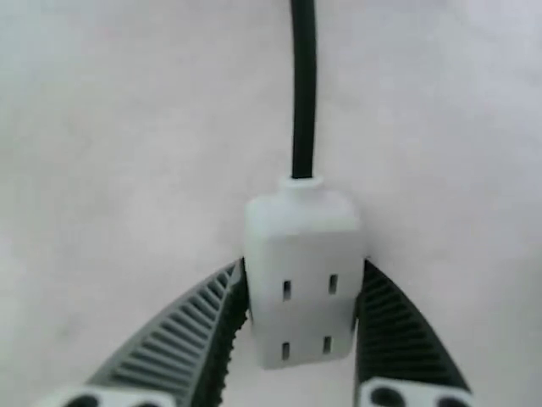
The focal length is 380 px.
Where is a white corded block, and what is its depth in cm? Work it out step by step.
Position in the image: (303, 233)
Endpoints: (247, 276), (363, 265)
Size in pixels = √((363 - 247)² + (276 - 265)²) = 117 px
Physical size ≈ 3.3 cm
Distance from the camera = focal length × physical size / size in pixels = 380 × 3.3 / 117 = 10.7 cm
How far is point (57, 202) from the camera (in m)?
0.112
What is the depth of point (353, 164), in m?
0.108
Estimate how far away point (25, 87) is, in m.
0.099
